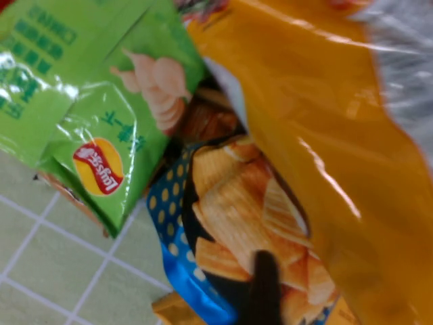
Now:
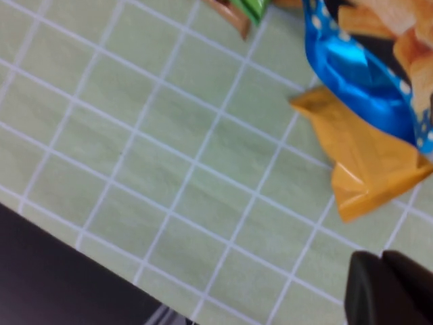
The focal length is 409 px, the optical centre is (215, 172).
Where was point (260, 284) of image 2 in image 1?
out of view
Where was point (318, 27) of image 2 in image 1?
[176, 255]
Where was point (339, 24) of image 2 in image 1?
[196, 259]
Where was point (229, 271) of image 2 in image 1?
out of view
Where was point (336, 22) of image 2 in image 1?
[193, 254]
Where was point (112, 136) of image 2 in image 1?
out of view
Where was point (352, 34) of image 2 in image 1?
[208, 274]
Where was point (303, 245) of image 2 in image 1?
out of view
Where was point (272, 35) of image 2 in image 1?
[139, 230]
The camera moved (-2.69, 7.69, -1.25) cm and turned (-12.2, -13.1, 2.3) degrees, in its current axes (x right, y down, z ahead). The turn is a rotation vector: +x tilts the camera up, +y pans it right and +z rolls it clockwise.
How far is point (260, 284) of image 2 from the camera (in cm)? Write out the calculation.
In image 1: out of view, so can't triangulate
Depth ≈ 29.4 cm
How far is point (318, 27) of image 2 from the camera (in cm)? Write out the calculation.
In image 1: (176, 255)
Lens distortion: small
With the camera's turn undone = (176, 255) rotated by (12.2, 13.1, -2.3) degrees = (272, 166)
Disparity in y = 166 − 27 = 139 px
Pixels from centre = 166 − 172 = -6 px
Depth = (focal length × move down − pixels from centre × move ahead) / disparity = (409 × 7.69 − (-6) × (-1.25)) / 139 = (3145.21 − 7.5) / 139 = 3137.71 / 139 = 22.6 cm
